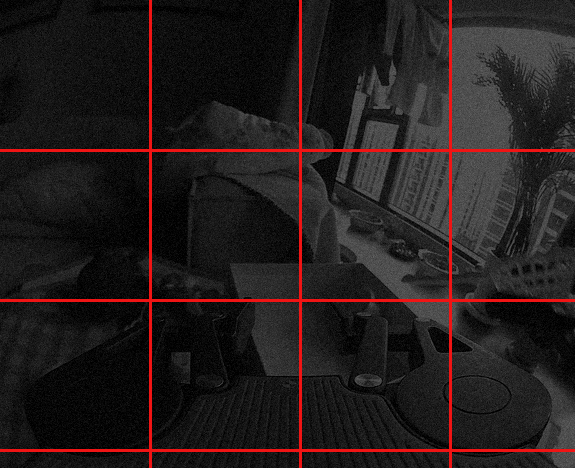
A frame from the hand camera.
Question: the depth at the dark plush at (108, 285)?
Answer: Estimated at 23.2cm.

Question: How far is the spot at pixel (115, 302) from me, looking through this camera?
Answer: 23.3cm or so.

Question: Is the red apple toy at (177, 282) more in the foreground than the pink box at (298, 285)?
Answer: Yes

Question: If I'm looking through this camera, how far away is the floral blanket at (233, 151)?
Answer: 45.0cm, roughly.

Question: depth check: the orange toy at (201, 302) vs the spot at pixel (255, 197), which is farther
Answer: The spot at pixel (255, 197) sits farther back.

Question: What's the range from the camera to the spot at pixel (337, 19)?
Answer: Around 72.2cm.

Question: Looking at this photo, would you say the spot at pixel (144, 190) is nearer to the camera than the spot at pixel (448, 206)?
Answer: Yes

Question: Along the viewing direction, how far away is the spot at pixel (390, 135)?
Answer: It's 263.2cm away.

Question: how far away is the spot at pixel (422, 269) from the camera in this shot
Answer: Depth: 177.0cm.

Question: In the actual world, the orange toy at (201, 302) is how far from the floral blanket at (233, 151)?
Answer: That's roughly 28.3cm.

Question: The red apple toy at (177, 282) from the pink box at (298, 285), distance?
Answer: About 15.5cm apart.

